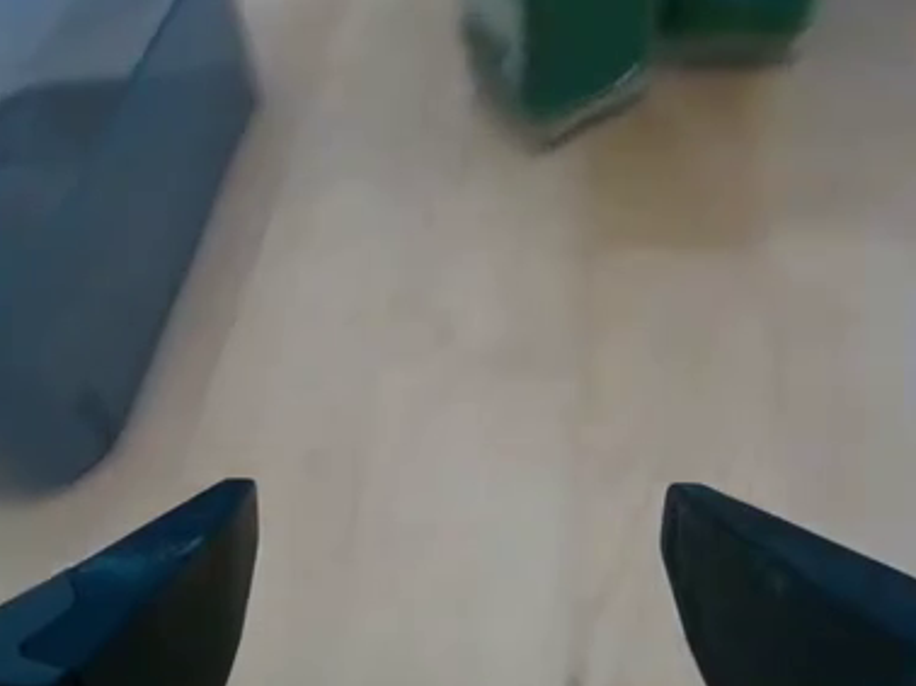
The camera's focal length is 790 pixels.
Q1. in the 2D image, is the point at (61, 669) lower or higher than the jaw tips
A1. lower

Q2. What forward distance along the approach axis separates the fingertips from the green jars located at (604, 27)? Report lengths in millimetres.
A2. around 143 mm

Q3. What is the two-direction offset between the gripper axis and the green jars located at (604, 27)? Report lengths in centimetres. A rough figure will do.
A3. right: 6 cm; up: 7 cm

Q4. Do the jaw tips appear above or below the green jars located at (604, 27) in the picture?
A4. below

